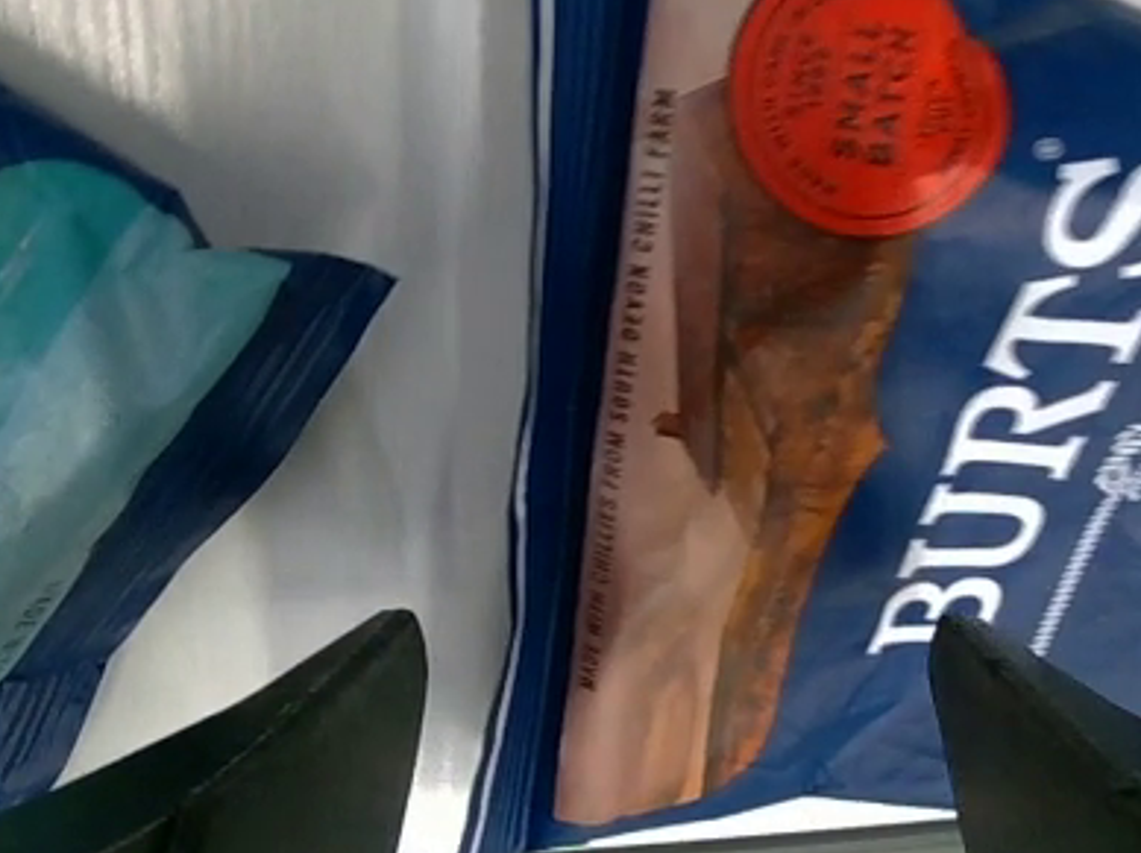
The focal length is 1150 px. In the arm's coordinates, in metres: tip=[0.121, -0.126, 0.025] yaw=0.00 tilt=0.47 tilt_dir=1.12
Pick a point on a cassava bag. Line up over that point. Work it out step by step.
Cassava bag: pixel (966, 294)
Where the gripper would land: (681, 643)
Error right in the picture ~ 0.031 m
Error up in the picture ~ 0.048 m
Picture right, in the arm's axes = (cos(yaw), sin(yaw)) = (cos(0.00), sin(0.00)) = (1.000, 0.000)
Picture up, in the arm's axes = (-sin(yaw), cos(yaw)) = (0.000, 1.000)
Move = error right * picture right + error up * picture up = 0.031 * (1.000, 0.000) + 0.048 * (0.000, 1.000) = (0.031, 0.048) m
Target = tip + move = (0.121, -0.126) + (0.031, 0.048) = (0.152, -0.078) m
Length of the move = sqrt(0.031**2 + 0.048**2) = 0.057 m
Lined up before moving (within 0.02 m)? 0.057 >= 0.02, so no
